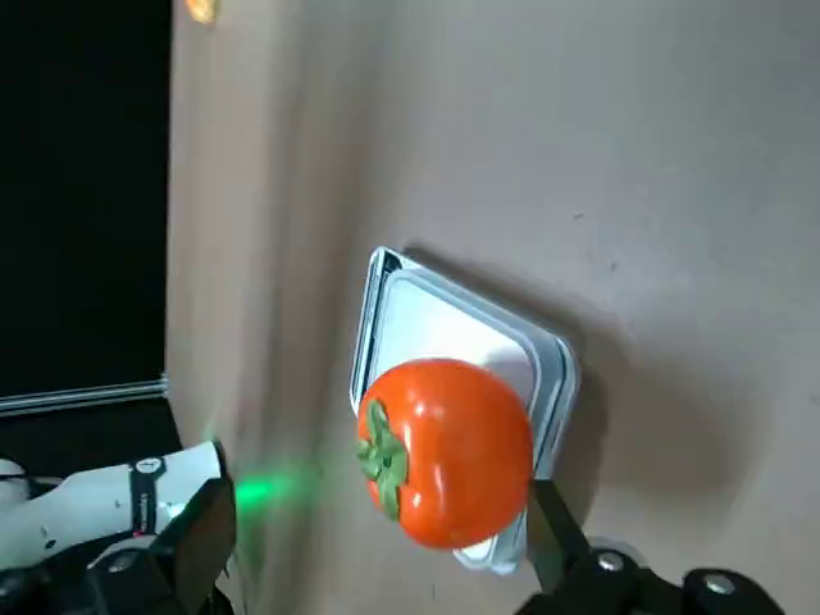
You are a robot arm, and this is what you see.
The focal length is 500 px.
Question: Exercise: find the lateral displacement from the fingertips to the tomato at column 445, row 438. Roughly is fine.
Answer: 2 cm to the right

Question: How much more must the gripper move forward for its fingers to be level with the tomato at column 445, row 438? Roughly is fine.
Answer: 4 cm

